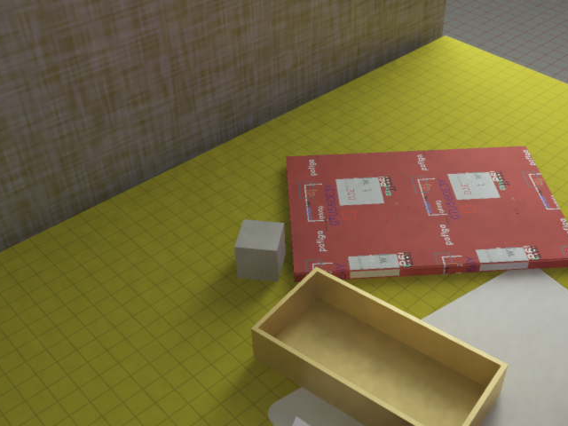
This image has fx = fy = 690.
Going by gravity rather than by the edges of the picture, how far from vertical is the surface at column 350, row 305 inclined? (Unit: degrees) 0
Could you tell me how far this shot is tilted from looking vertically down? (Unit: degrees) 51
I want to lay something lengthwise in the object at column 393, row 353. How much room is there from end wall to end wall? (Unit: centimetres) 14.6
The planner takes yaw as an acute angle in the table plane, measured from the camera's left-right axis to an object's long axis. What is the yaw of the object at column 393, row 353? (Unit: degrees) 38
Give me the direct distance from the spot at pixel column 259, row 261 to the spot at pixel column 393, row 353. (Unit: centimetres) 12.5
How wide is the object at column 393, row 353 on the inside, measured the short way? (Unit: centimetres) 6.7
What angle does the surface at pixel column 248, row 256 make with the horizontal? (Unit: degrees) 90
